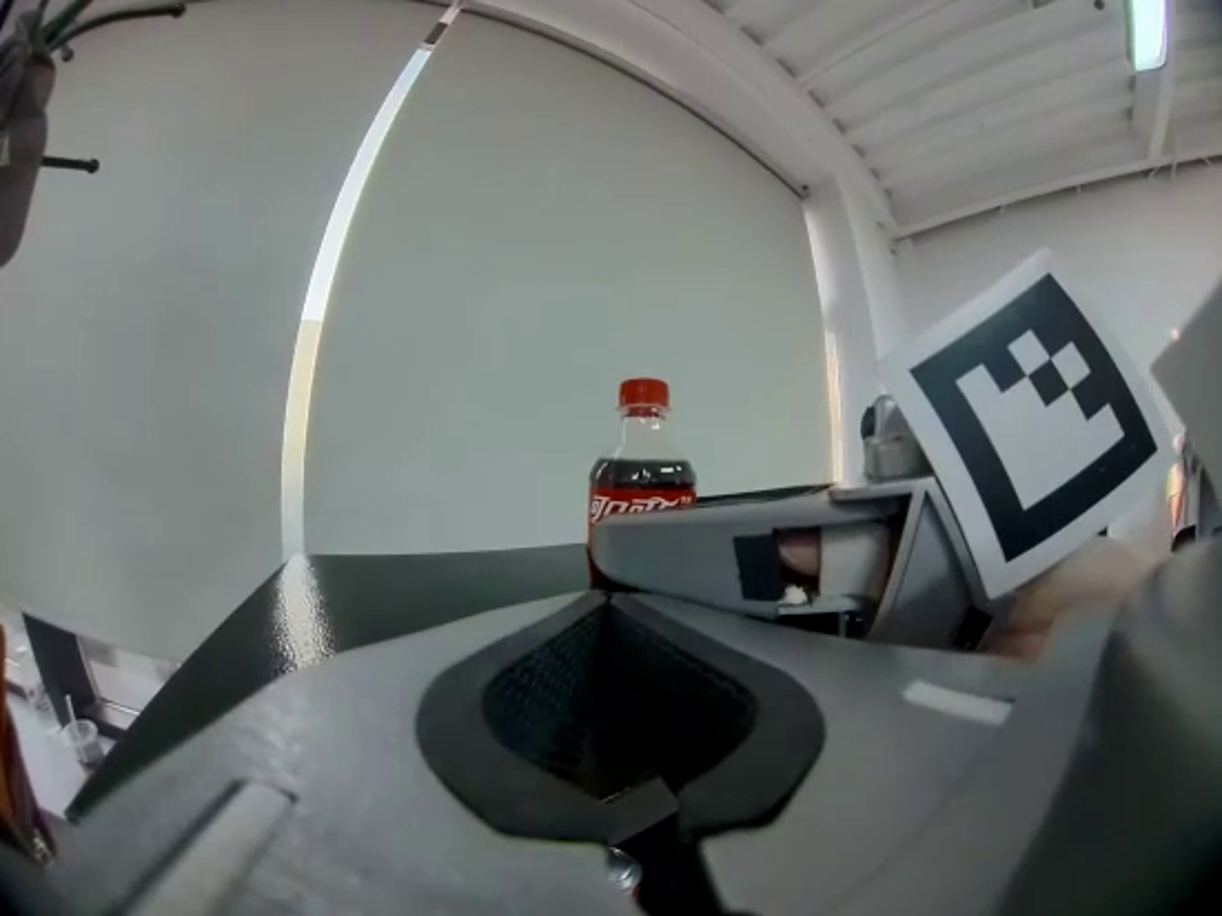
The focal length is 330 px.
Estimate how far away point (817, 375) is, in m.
1.270
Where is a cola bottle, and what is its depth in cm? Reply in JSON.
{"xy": [644, 473], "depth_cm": 16.9}
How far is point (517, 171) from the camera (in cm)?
66.0
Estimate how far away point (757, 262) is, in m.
1.105
